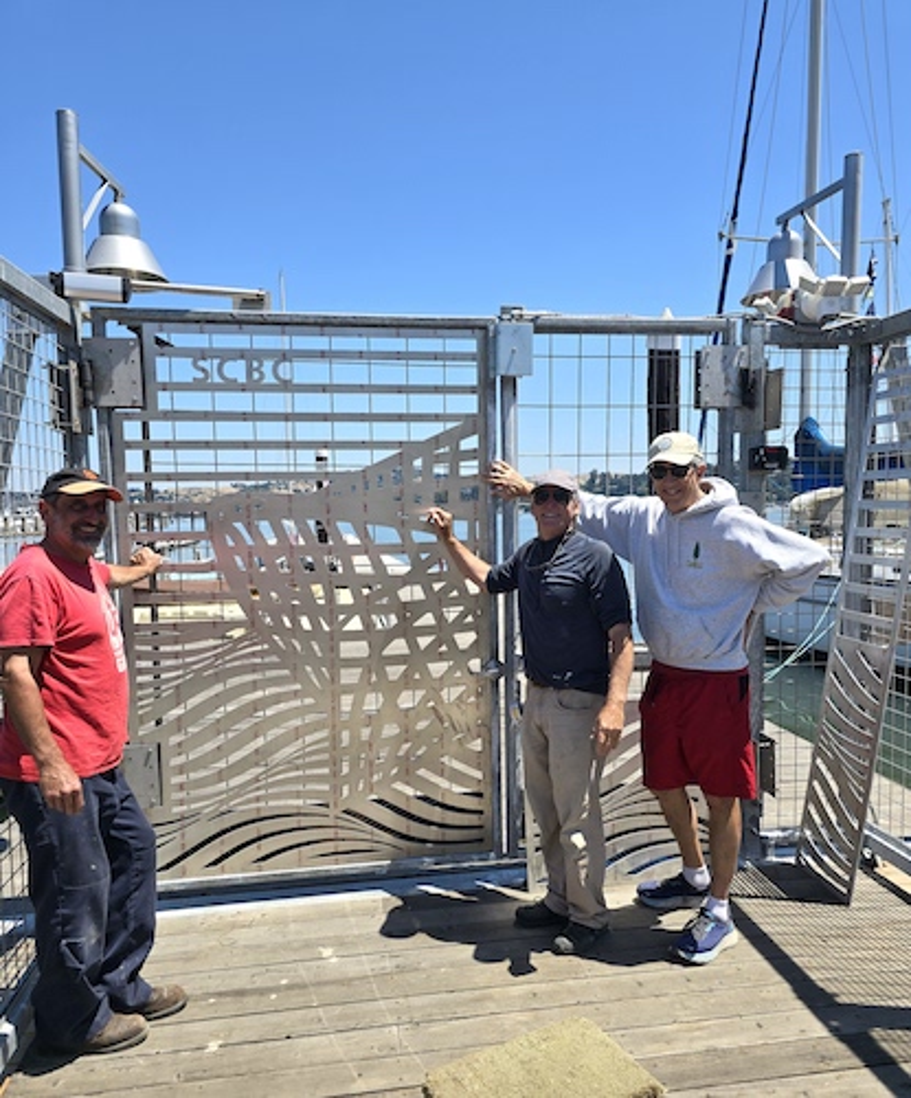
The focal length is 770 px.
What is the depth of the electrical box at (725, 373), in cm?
332.6
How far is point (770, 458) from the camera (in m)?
3.273
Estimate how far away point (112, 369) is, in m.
2.992
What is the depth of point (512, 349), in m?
3.180
